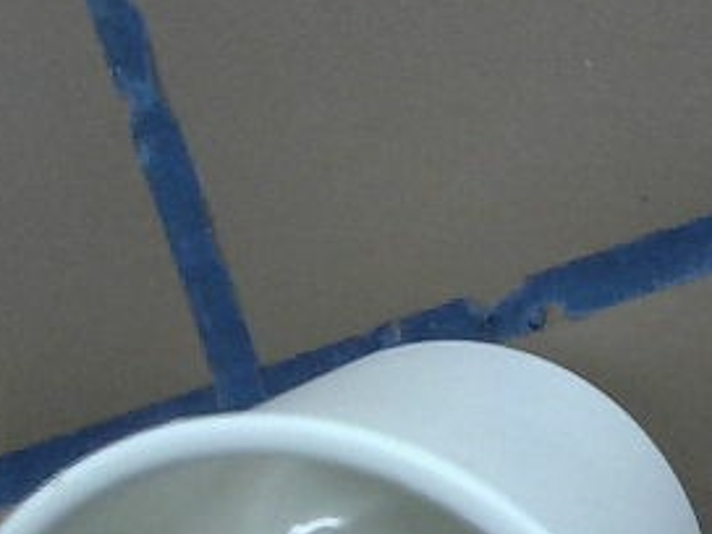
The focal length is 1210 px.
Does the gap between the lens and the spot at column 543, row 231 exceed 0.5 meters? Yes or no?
no
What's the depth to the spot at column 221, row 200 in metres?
0.233
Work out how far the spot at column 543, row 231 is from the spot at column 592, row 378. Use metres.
0.027
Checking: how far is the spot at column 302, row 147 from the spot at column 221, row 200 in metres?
0.019
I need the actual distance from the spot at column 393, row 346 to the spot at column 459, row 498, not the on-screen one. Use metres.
0.093
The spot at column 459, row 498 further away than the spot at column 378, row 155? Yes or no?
no
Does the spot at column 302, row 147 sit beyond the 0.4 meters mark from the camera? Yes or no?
no
